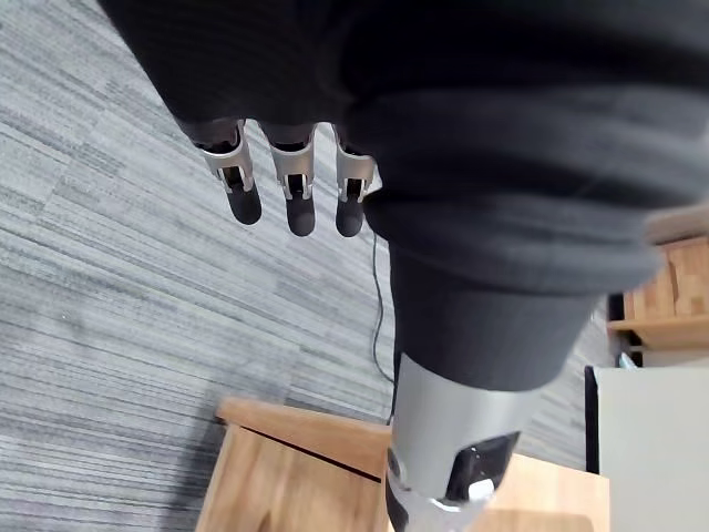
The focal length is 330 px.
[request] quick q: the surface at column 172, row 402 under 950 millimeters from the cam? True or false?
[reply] True
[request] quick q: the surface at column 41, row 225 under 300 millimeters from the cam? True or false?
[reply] False
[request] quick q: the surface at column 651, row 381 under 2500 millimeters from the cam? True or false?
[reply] True
